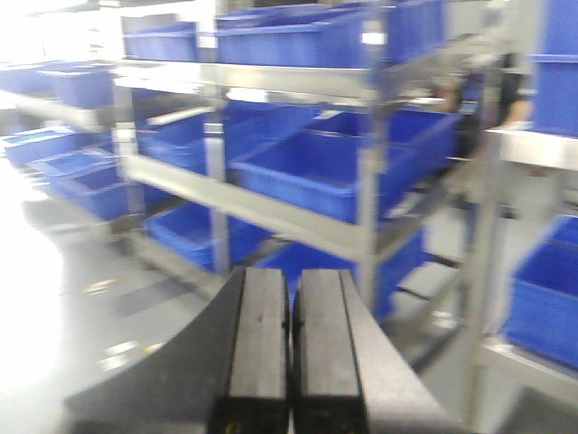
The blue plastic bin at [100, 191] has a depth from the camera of 237.8 cm.
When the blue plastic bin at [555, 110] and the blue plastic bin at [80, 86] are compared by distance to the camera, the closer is the blue plastic bin at [555, 110].
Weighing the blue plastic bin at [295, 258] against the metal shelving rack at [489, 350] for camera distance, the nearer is the metal shelving rack.
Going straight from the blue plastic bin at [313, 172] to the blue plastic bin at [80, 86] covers 127.8 cm.
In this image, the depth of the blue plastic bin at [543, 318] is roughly 104.8 cm.
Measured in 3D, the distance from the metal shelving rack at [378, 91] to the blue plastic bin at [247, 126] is 91.3 cm.
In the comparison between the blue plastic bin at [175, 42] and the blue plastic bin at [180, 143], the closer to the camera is the blue plastic bin at [175, 42].
